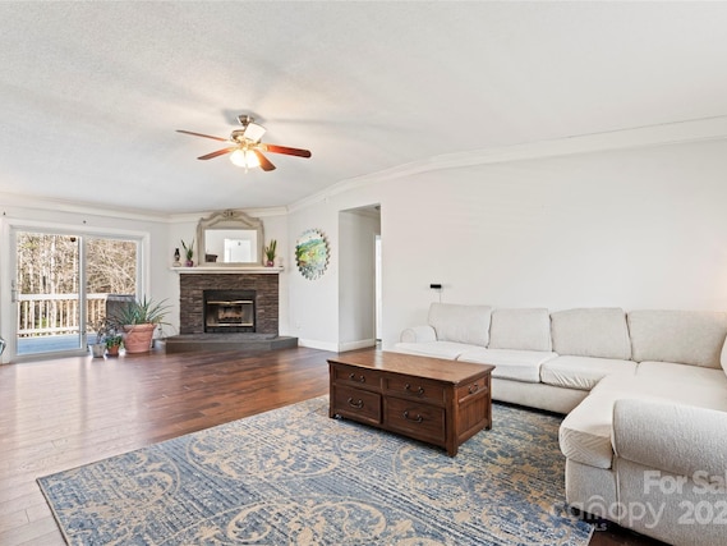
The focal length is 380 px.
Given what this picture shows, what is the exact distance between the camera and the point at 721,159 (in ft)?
11.3

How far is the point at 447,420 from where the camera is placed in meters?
2.54

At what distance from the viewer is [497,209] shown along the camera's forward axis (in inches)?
179

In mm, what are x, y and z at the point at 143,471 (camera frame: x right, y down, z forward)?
(-1357, 1224, 2375)

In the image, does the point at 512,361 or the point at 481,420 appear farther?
the point at 512,361

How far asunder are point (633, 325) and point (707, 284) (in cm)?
79

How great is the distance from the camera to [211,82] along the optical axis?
2956 mm

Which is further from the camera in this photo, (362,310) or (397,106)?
(362,310)

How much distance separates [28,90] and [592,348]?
17.2ft

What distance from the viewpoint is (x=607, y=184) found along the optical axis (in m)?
3.91

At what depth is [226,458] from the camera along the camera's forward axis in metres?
2.54

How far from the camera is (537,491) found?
210cm

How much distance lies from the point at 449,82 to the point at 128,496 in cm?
348

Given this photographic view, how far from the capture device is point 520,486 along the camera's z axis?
2.15 metres

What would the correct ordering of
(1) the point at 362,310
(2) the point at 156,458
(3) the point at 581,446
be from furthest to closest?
(1) the point at 362,310 → (2) the point at 156,458 → (3) the point at 581,446

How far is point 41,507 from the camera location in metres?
2.03

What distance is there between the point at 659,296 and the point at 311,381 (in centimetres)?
375

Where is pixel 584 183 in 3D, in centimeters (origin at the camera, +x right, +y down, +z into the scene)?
(234, -95, 403)

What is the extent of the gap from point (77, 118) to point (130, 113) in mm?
561

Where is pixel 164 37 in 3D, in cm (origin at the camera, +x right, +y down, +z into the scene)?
(-125, -148, 242)

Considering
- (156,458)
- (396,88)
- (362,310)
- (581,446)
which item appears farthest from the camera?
(362,310)

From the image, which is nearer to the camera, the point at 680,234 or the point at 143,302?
the point at 680,234

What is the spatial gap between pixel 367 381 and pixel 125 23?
2.85 meters
